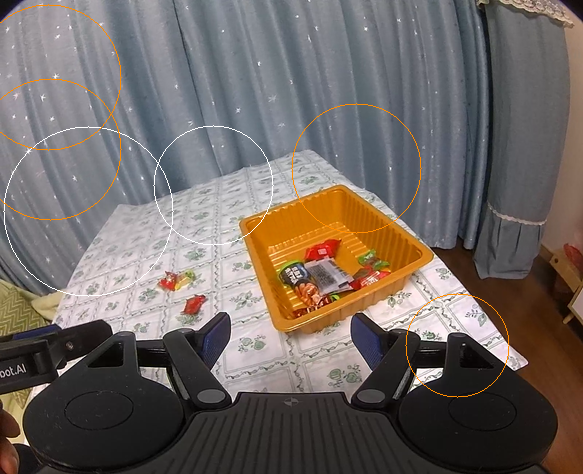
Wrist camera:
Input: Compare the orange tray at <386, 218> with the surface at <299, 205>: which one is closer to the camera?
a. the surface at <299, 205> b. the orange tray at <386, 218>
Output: b
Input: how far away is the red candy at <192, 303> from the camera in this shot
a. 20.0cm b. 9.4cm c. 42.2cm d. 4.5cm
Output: c
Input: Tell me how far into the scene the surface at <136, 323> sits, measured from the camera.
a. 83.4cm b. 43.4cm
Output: b
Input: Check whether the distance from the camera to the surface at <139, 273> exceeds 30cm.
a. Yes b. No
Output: a
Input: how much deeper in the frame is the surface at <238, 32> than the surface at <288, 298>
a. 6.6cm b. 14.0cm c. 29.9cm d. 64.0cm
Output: c
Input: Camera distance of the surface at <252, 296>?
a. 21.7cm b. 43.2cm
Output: b
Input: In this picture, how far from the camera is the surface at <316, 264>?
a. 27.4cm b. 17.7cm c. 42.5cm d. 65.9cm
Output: c
